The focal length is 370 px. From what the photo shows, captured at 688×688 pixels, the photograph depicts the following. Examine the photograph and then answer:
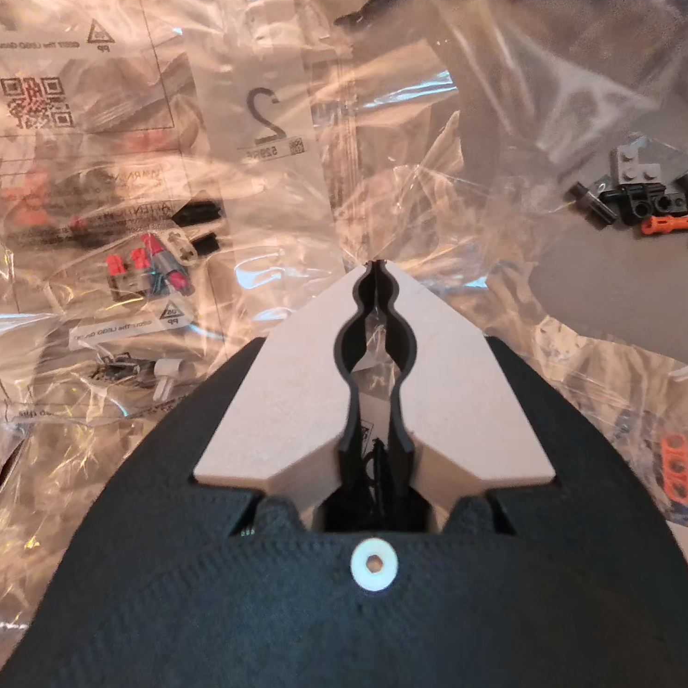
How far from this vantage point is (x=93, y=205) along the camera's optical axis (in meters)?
0.15

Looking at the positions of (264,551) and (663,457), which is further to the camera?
(663,457)

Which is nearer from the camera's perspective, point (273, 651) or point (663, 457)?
point (273, 651)

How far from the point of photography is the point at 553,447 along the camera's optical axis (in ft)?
0.22

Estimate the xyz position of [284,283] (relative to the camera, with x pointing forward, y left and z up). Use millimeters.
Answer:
(150, 22, 26)

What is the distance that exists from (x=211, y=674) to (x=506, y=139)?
0.17 metres

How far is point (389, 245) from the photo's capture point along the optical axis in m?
0.15

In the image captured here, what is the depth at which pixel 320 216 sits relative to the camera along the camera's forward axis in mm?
150

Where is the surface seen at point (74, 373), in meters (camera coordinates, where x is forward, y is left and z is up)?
(0.161, 0.104, -0.009)

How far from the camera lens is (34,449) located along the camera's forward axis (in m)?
0.17

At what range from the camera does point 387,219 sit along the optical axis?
148 millimetres

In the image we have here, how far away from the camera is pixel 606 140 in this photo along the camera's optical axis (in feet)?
0.44

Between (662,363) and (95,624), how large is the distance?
174mm

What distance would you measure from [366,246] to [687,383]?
134mm

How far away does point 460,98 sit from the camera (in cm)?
14.3

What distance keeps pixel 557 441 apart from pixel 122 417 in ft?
0.51

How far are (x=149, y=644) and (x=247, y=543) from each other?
0.01m

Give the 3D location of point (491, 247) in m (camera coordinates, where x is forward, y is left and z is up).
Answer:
(0.142, -0.060, 0.040)

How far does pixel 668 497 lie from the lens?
0.414 feet

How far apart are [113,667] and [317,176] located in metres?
0.15
